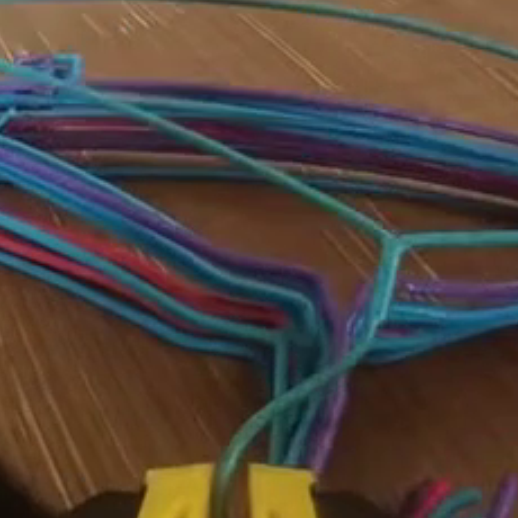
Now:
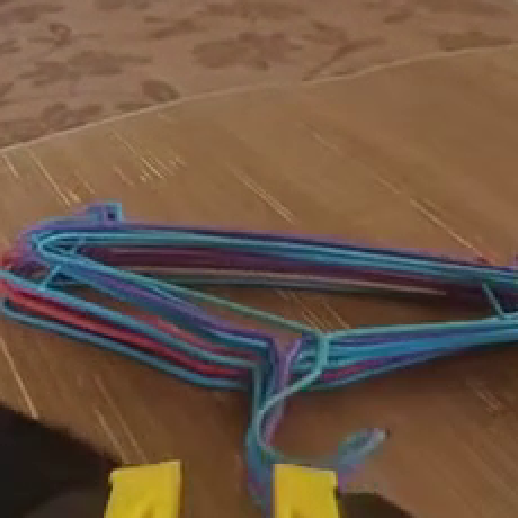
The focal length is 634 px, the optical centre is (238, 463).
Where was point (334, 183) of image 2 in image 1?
[389, 42]
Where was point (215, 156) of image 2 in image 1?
[223, 1]
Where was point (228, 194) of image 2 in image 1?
[239, 49]
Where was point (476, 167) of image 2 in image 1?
out of view
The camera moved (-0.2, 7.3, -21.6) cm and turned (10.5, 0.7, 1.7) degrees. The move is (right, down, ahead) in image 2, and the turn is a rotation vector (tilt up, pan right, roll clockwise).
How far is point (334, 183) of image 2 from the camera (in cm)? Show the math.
Same point in image 1: (389, 42)
Lens distortion: too large to triangulate
Depth by eye ≈ 80.9 cm
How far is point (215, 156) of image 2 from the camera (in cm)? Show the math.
Same point in image 1: (223, 1)
Lens distortion: too large to triangulate
Depth by eye ≈ 85.4 cm
